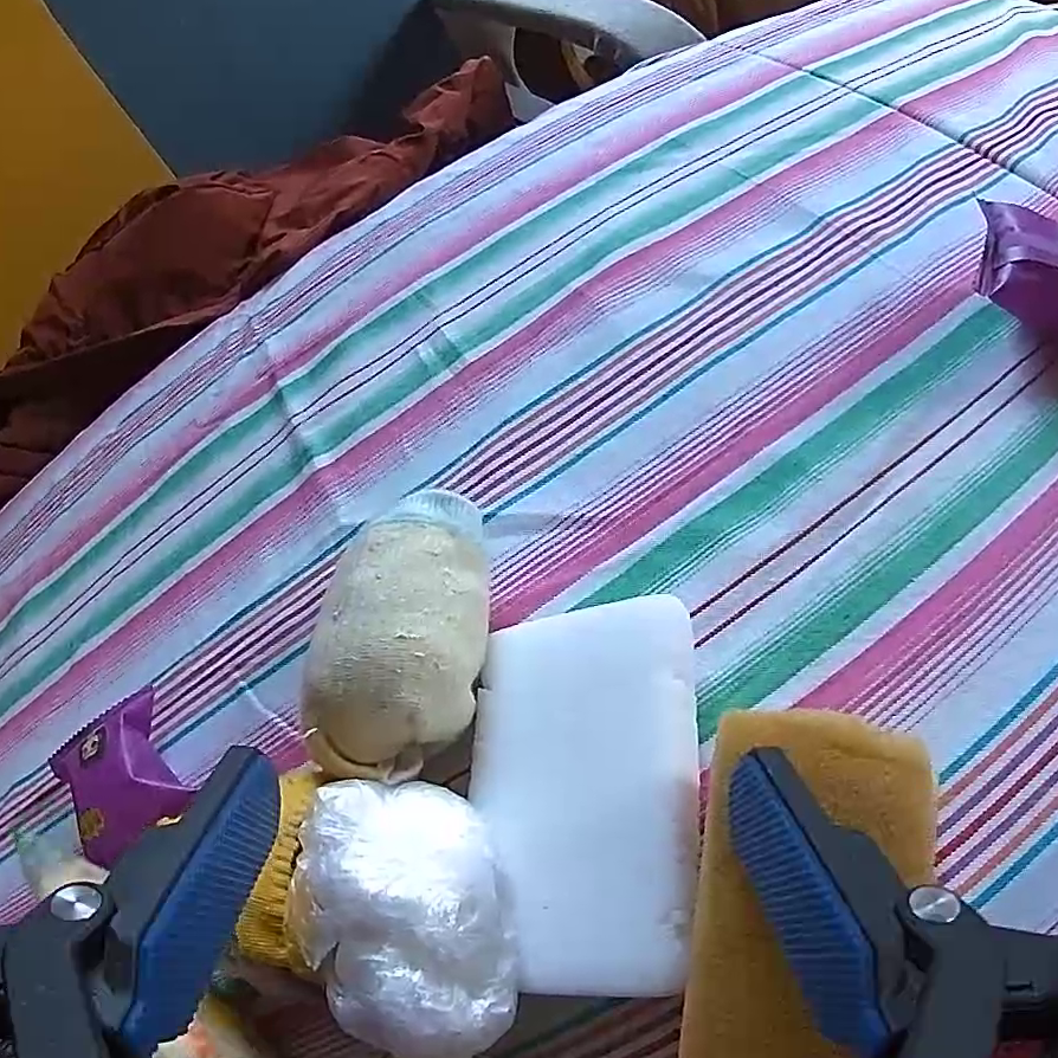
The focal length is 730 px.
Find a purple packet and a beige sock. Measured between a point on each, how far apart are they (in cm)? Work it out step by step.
Purple packet: pixel (120, 784), depth ~ 21.0 cm
Beige sock: pixel (397, 650), depth ~ 17.4 cm
Difference in the image plane ~ 11.4 cm
Depth difference = 21.0 - 17.4 = 3.6 cm
Total distance = sqrt(difference in the image plane**2 + depth difference**2) = sqrt(11.4**2 + 3.6**2) = 12.0 cm
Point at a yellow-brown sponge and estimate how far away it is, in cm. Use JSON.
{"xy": [265, 939], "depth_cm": 15.1}
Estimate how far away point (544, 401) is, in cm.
25.6
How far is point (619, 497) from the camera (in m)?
0.225
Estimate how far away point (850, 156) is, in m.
0.263
